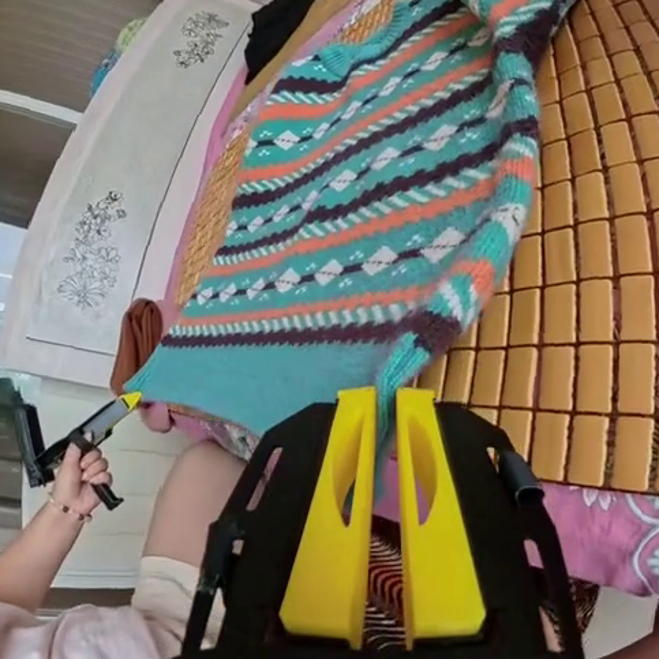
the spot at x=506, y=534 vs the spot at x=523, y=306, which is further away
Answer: The spot at x=523, y=306 is farther.
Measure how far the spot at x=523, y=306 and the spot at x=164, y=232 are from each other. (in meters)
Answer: Close to 1.253 meters.
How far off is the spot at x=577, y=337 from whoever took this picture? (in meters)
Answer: It's roughly 0.184 meters from the lens.
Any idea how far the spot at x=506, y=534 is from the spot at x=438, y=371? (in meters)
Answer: I'd say 0.199 meters.
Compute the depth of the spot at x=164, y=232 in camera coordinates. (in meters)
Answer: Somewhere near 1.225 meters.
